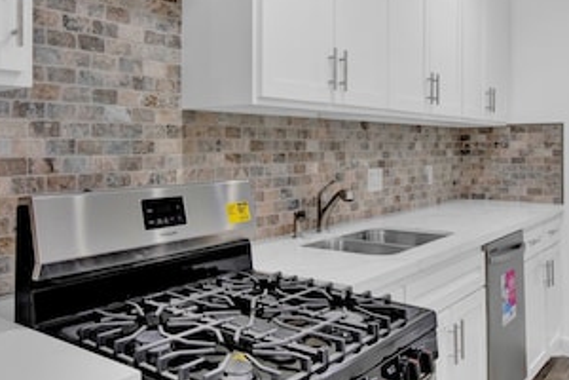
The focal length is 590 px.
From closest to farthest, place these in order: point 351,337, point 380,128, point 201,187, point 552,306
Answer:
1. point 351,337
2. point 201,187
3. point 380,128
4. point 552,306

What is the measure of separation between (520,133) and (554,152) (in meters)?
0.24

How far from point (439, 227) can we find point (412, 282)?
91 centimetres

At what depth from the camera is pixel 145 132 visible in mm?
1813

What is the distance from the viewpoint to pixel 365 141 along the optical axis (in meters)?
3.05

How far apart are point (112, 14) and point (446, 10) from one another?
1963mm

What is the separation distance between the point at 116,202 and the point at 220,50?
24.7 inches

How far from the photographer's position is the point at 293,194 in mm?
2515

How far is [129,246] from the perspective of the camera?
1.51 meters

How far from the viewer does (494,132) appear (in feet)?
13.9

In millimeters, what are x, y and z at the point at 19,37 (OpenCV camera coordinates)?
(-518, -298, 1079)

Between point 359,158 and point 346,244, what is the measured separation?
56 cm

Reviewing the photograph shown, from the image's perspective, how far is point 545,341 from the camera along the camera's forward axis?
3.64 metres

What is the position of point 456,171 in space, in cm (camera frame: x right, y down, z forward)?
(118, -14, 428)

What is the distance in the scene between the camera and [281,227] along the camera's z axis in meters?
2.47

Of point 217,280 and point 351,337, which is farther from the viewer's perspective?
point 217,280

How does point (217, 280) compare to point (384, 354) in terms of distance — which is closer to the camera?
point (384, 354)

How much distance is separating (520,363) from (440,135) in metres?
1.53

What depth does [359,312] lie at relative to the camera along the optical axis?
1527 mm

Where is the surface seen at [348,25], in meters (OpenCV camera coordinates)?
(0.23, -0.62, 2.20)

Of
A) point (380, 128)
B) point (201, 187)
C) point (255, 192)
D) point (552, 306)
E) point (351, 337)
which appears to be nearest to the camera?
point (351, 337)

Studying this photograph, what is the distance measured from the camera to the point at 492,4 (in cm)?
370

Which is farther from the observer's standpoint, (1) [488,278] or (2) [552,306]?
(2) [552,306]
